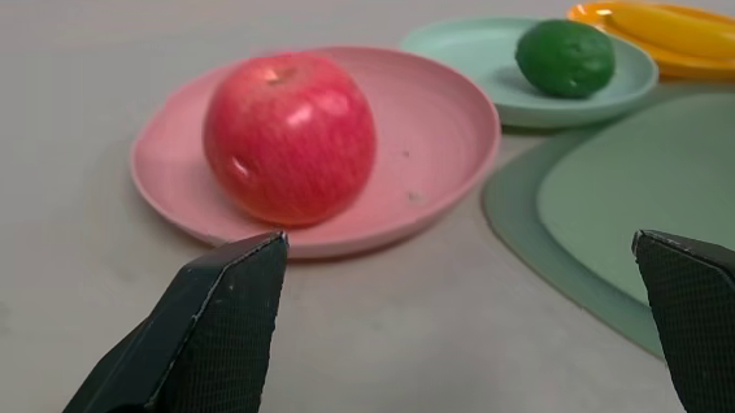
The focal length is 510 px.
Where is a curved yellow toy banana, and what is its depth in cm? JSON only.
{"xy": [679, 33], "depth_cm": 47.6}
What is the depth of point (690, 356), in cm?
8.2
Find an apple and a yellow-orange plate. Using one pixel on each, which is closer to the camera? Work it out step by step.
Apple: pixel (290, 140), depth: about 21.1 cm
Yellow-orange plate: pixel (677, 65), depth: about 41.1 cm
Comparison: 21.1 < 41.1
Closer: apple
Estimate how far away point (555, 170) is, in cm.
28.9
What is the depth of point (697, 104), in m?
0.376
